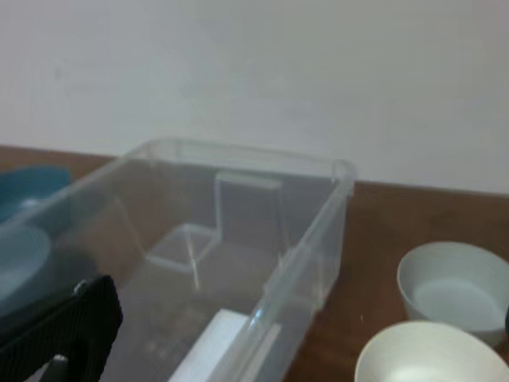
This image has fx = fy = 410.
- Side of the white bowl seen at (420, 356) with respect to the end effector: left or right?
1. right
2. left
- 1
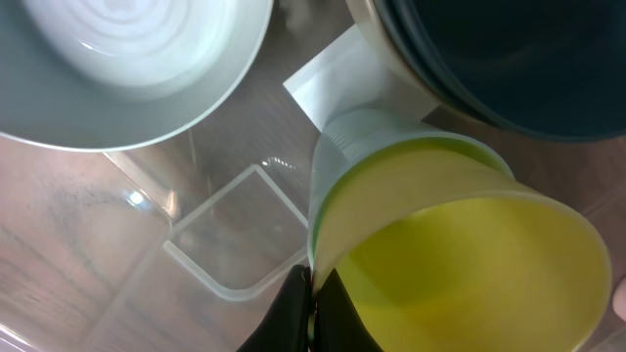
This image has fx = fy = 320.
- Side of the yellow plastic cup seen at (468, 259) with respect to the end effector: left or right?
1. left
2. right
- 2
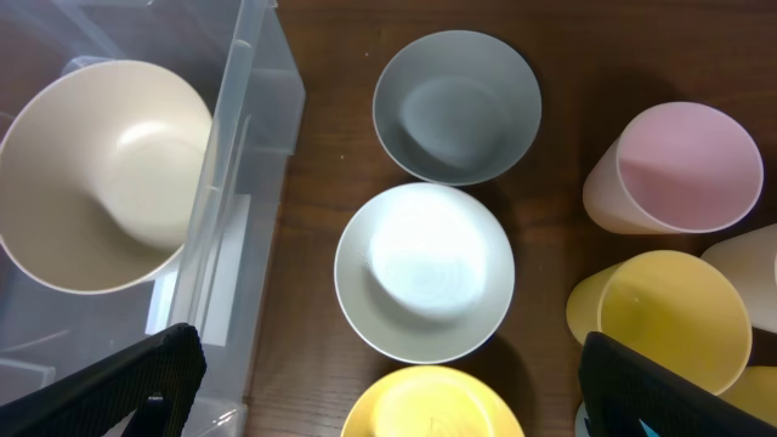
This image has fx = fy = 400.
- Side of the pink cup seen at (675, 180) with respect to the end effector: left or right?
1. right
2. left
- 1
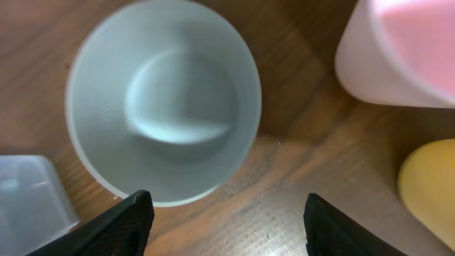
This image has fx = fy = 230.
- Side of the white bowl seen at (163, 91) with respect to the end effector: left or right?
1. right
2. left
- 2
